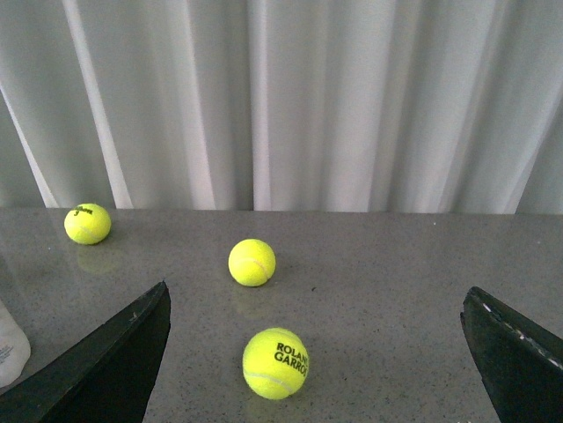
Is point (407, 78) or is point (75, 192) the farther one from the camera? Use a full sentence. Of point (407, 78) and point (75, 192), the more distant from the viewpoint is point (75, 192).
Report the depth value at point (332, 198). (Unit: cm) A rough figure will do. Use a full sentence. In this image, the depth of point (332, 198) is roughly 72 centimeters.
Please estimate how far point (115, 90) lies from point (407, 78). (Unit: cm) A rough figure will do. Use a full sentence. The segment joining point (115, 90) and point (407, 78) has a length of 50 centimeters.
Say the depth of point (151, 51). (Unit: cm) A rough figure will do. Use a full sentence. Point (151, 51) lies at roughly 58 centimeters from the camera.
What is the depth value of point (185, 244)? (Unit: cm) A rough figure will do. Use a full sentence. From where the picture was taken, point (185, 244) is about 61 centimeters away.
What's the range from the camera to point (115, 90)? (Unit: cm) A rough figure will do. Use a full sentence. Point (115, 90) is at a depth of 59 centimeters.
